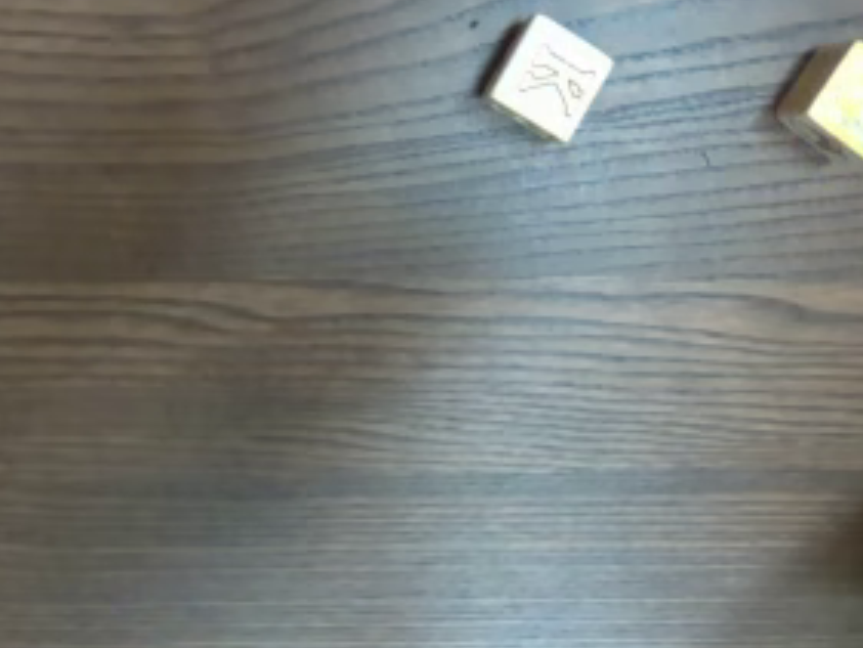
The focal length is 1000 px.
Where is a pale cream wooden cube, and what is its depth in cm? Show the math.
Pixel: (548, 84)
Endpoints: (524, 120), (576, 33)
Apparent span = sqrt((576 - 524)^2 + (120 - 33)^2) = 101 px
Real span: about 3.1 cm
Depth = focal length * real span / apparent span = 1000 * 3.1 / 101 = 30.7 cm
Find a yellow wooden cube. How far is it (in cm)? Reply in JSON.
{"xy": [849, 102], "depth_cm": 32.7}
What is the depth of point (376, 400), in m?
0.359
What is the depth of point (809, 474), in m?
0.387
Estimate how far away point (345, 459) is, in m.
0.362
